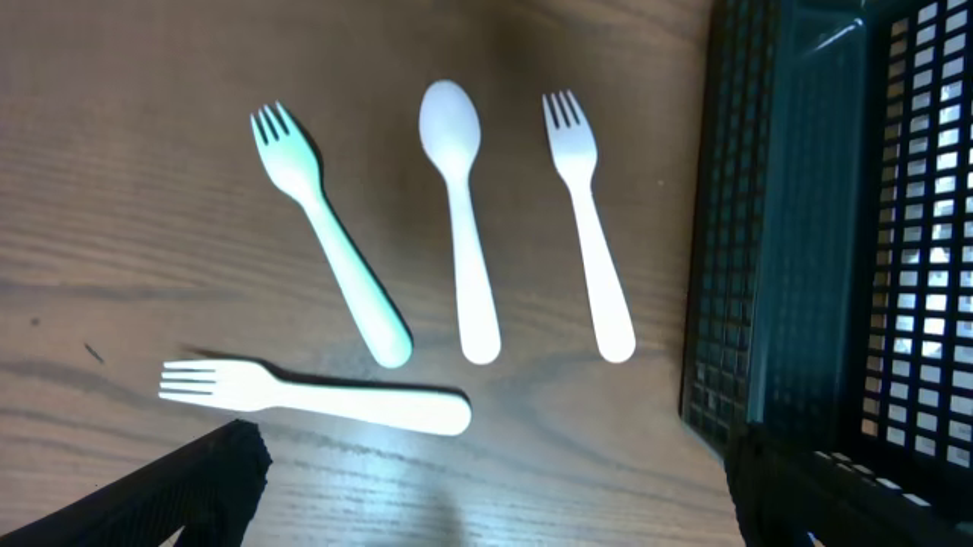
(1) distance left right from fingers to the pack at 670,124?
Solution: I can't see the pack here.
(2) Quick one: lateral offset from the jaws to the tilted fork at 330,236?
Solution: Left by 8.7 cm
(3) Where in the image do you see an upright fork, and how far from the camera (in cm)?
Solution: 590,228, 28.7 cm
